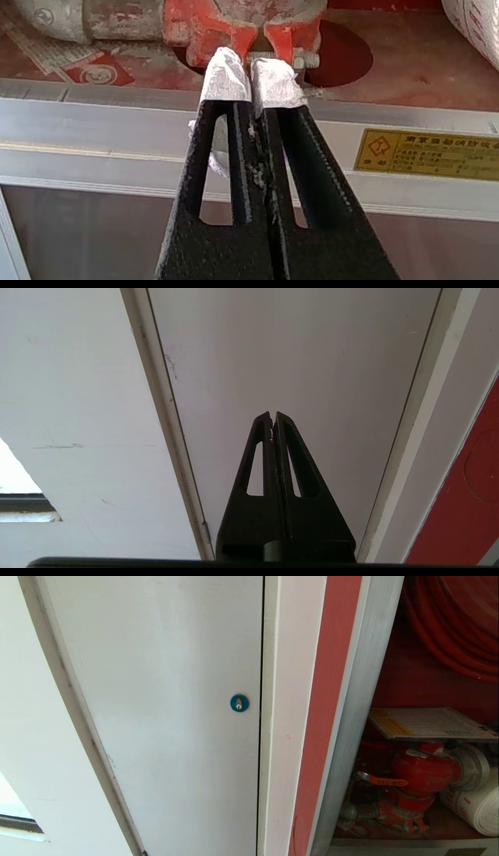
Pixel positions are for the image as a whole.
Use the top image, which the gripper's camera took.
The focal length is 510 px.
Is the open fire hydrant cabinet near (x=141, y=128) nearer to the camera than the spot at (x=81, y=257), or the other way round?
open fire hydrant cabinet near (x=141, y=128)
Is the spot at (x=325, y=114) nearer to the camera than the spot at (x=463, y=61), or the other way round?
spot at (x=325, y=114)
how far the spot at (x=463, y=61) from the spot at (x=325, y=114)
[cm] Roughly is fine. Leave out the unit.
13
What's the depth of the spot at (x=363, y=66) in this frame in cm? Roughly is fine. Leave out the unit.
36
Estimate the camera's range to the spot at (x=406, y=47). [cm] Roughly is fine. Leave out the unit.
38
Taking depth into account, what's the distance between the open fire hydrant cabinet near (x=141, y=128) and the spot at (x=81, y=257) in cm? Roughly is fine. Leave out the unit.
15
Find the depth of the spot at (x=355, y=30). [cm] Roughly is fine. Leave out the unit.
40
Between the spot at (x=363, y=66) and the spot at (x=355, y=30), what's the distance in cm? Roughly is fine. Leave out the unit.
5
